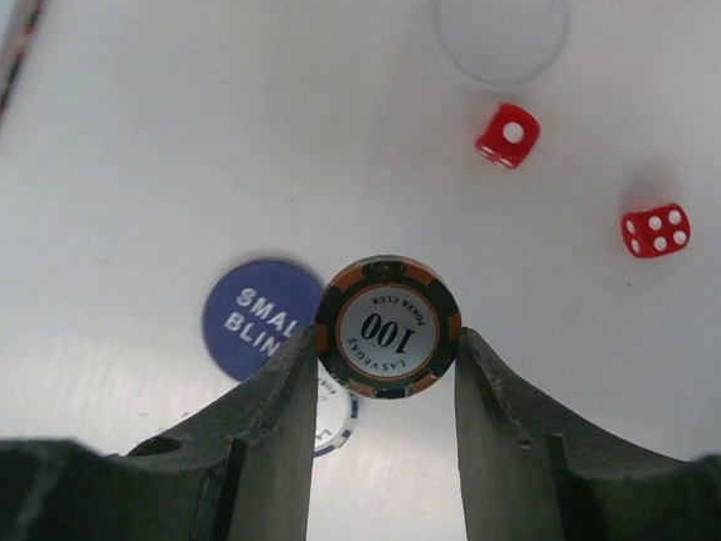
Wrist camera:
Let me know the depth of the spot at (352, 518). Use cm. I'd say 21.1 cm.
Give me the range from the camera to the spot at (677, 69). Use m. 0.198 m.
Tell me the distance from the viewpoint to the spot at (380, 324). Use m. Roughly 0.144 m from the viewpoint.
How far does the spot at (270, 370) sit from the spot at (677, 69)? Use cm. roughly 19.0 cm
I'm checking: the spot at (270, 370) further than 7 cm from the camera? Yes
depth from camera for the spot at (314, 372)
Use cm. 11.8 cm from the camera.
